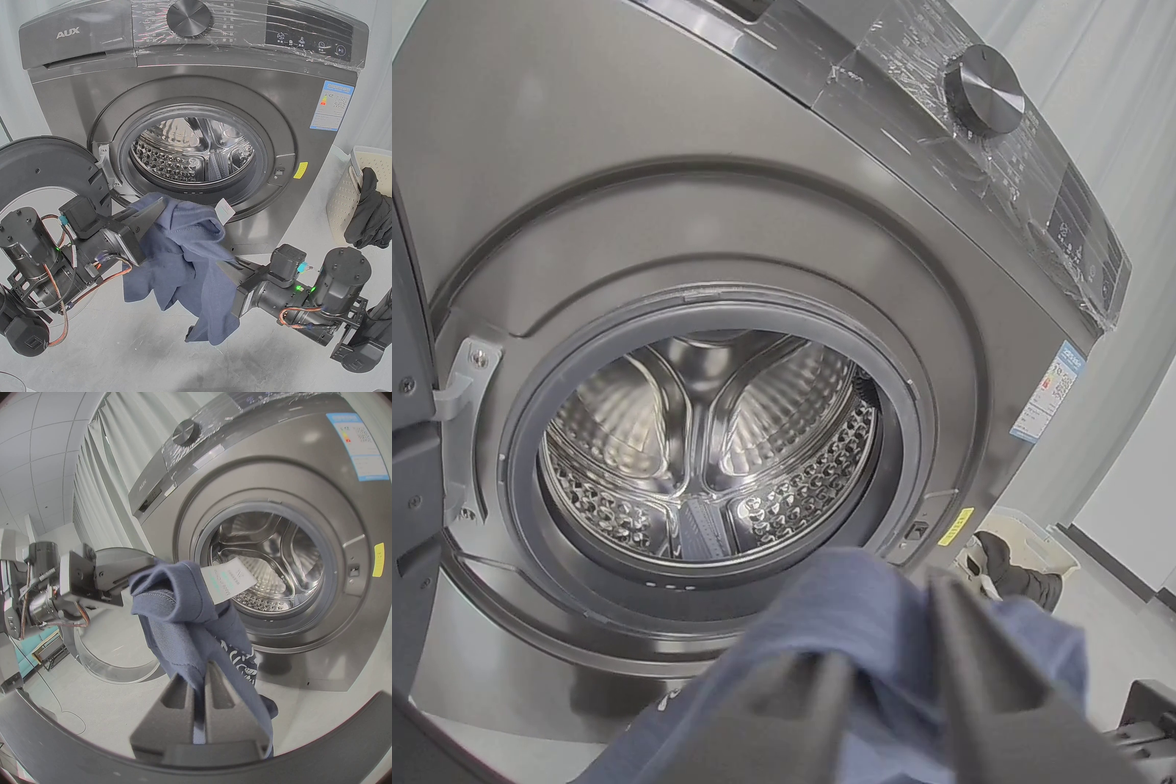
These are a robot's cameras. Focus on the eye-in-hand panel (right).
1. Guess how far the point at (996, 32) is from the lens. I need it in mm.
598 mm.
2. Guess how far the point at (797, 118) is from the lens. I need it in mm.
172 mm.
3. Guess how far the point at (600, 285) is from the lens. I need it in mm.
201 mm.
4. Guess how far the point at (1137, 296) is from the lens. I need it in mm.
1157 mm.
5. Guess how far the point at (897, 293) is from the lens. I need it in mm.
247 mm.
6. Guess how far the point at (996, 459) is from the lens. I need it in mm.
355 mm.
